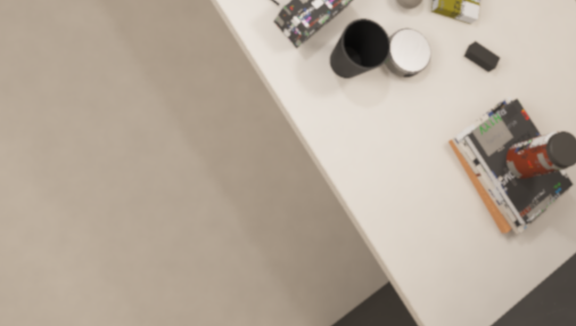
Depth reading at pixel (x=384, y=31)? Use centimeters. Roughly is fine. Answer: Close to 113 cm.
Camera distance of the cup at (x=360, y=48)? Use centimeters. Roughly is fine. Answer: It's 121 cm away.
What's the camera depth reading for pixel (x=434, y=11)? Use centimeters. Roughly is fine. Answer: About 127 cm.
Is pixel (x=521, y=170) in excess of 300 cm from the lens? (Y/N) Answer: N
